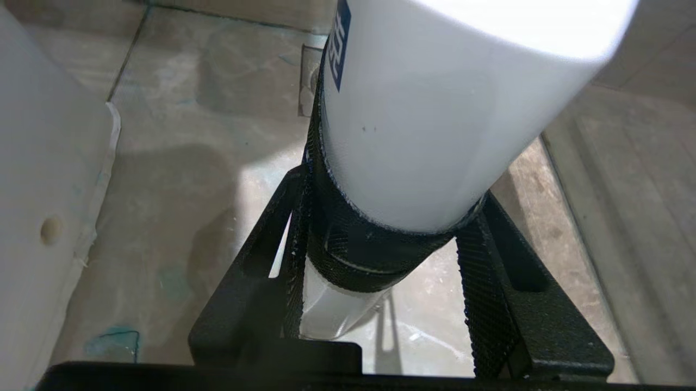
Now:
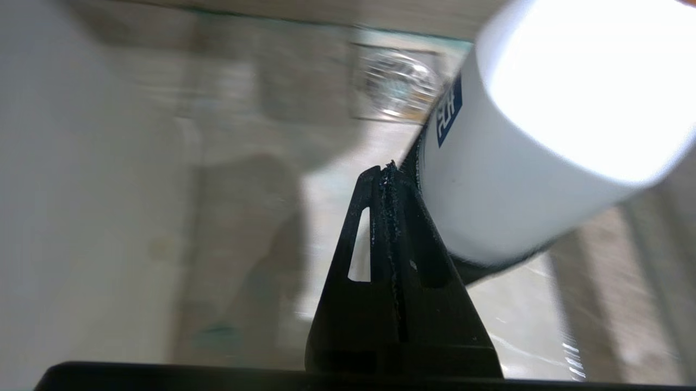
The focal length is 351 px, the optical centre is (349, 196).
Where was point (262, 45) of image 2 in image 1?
[208, 40]
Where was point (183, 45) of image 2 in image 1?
[120, 33]
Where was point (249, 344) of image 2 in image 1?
[153, 351]
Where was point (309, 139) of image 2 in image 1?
[250, 133]
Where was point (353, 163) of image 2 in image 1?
[296, 158]
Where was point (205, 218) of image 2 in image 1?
[119, 208]
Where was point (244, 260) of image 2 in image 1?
[160, 254]
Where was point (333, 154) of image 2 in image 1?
[275, 148]
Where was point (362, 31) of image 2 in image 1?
[316, 35]
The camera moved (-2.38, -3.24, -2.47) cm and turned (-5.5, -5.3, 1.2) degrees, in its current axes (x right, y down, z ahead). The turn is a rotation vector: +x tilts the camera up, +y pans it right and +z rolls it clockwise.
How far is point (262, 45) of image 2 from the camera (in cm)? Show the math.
Match in image 1: (208, 40)
Lens distortion: small
With the camera's turn undone = (208, 40) rotated by (5.5, 5.3, -1.2) degrees = (235, 7)
Parallax in y = 7 - 45 = -38 px
Pixels from centre = 7 - 196 = -189 px
Depth = (focal length × move down - pixels from centre × move ahead) / parallax = (351 × (-3.24) - (-189) × (-2.47)) / (-38) = (-1137.24 - 466.83) / (-38) = -1604.07 / (-38) = 42.2 cm
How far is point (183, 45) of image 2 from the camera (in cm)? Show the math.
Match in image 1: (120, 33)
Lens distortion: small
With the camera's turn undone = (120, 33) rotated by (5.5, 5.3, -1.2) degrees = (150, 5)
Parallax in y = 5 - 45 = -40 px
Pixels from centre = 5 - 196 = -191 px
Depth = (focal length × move down - pixels from centre × move ahead) / parallax = (351 × (-3.24) - (-191) × (-2.47)) / (-40) = (-1137.24 - 471.77) / (-40) = -1609.01 / (-40) = 40.2 cm
